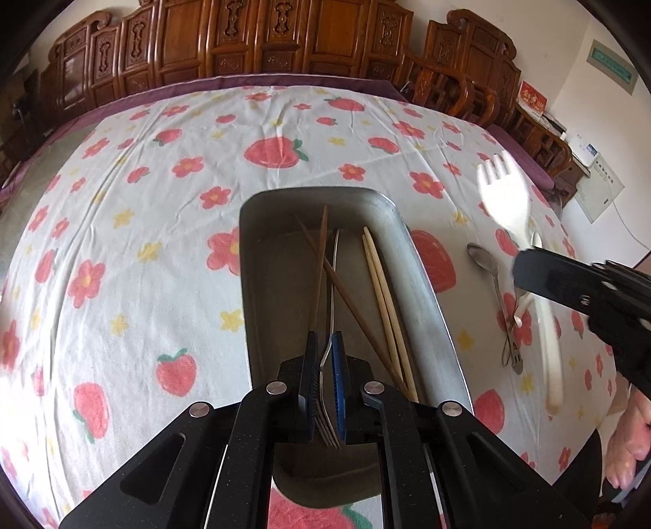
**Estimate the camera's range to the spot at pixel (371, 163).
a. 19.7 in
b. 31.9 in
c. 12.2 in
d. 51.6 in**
c

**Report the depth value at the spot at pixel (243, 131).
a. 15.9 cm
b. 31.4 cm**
b

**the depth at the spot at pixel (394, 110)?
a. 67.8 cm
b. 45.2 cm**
b

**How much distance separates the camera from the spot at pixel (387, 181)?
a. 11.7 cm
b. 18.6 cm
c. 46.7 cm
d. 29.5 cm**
d

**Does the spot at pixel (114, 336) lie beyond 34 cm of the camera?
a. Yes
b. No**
b

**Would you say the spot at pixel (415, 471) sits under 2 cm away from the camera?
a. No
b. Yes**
a

